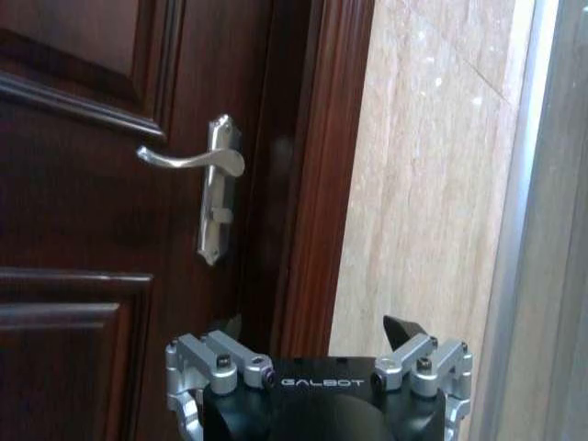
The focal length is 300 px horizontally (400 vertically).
Give me the depth of the silver lever handle @ (213, 178). Round it. Write numbers in words.
thirty-nine centimetres
Which sits in front relative to the camera, the surface at (15, 369) or the surface at (480, 420)?
the surface at (15, 369)
what depth is the surface at (332, 74) at
Round it. Write numbers in words.
thirty-five centimetres
